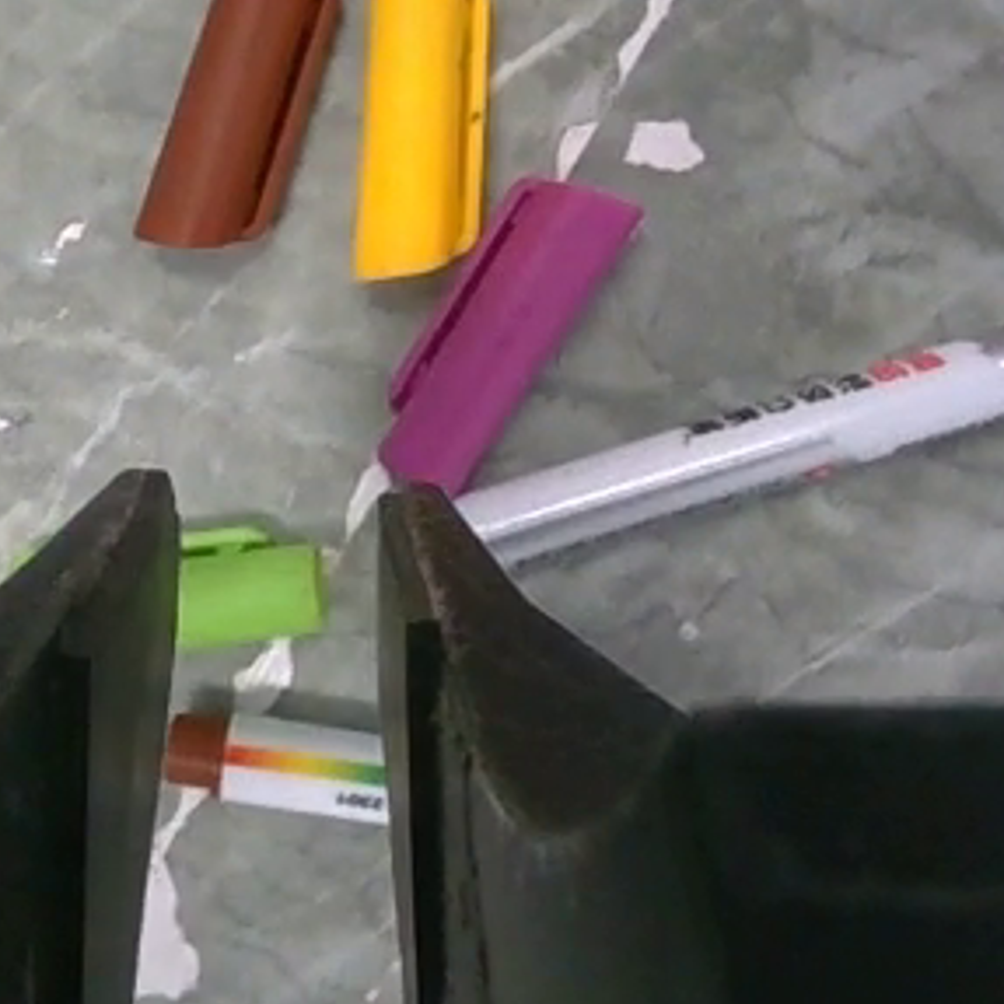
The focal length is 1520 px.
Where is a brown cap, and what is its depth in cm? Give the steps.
Pixel: (239, 71)
Opposite edges: (189, 62), (311, 103)
Size in the image = sqrt((311 - 189)^2 + (103 - 62)^2) = 129 px
Real size ≈ 1.5 cm
Distance from the camera = focal length * real size / size in the image = 1520 * 1.5 / 129 = 17.7 cm
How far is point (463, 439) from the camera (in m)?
0.180
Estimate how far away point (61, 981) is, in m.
0.093
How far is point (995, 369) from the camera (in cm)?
17.4
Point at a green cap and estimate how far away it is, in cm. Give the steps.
Pixel: (246, 592)
Opposite edges: (251, 526), (251, 641)
Size in the image = 641 - 526 = 115 px
Real size ≈ 1.4 cm
Distance from the camera = focal length * real size / size in the image = 1520 * 1.4 / 115 = 18.5 cm
